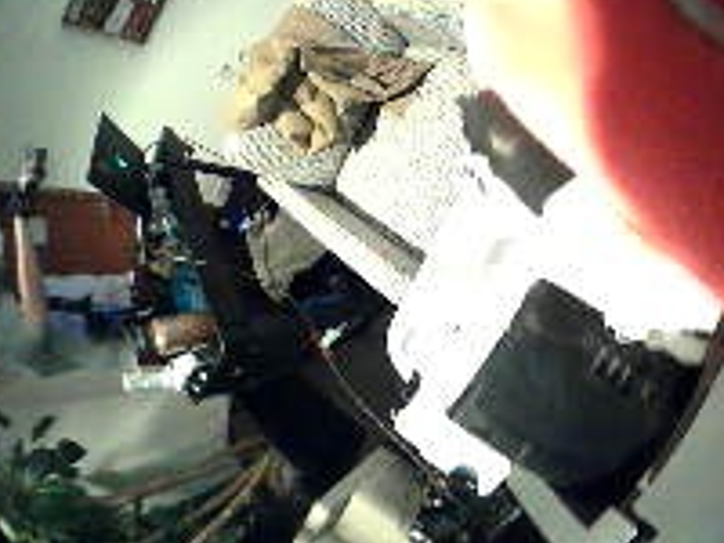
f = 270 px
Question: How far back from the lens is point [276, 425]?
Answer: 1335 millimetres.

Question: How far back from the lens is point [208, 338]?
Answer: 641 millimetres.

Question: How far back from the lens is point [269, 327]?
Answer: 737 millimetres.

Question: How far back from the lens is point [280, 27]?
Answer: 588 millimetres.

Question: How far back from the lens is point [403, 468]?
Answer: 1200 millimetres.

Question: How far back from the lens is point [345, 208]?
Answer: 924 millimetres.

